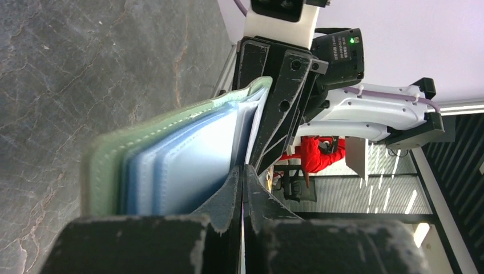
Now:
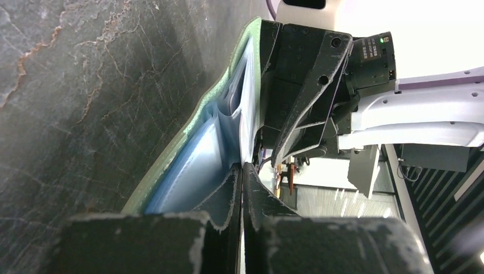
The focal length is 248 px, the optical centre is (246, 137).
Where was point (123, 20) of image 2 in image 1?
[9, 63]
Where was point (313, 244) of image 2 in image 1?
on the gripper
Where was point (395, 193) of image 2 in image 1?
[418, 174]
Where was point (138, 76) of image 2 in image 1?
[33, 98]
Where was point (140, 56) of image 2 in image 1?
[33, 84]
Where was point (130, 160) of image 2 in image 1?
[33, 156]
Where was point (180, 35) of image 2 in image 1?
[80, 62]
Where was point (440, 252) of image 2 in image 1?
[473, 230]
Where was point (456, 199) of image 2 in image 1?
[482, 172]
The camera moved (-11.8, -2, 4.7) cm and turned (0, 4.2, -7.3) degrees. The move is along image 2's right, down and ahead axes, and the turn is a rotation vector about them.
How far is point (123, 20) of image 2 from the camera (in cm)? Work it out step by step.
Match in image 1: (9, 63)
Lens distortion: small
With the camera's turn undone = (9, 63) rotated by (0, -4.2, 7.3) degrees = (-16, 24)
Shift in x = -16 - 123 = -139 px
Pixels from centre = -16 - 246 = -262 px
Depth = (focal length · move right - pixels from centre · move ahead) / shift = (248 · (-11.8) - (-262) · 4.7) / (-139) = (-2926.4 - (-1231.4)) / (-139) = -1695 / (-139) = 12.2 cm
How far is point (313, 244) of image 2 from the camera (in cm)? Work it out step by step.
Match in image 1: it moves with the camera, so can't triangulate
Depth by eye ≈ 3.1 cm
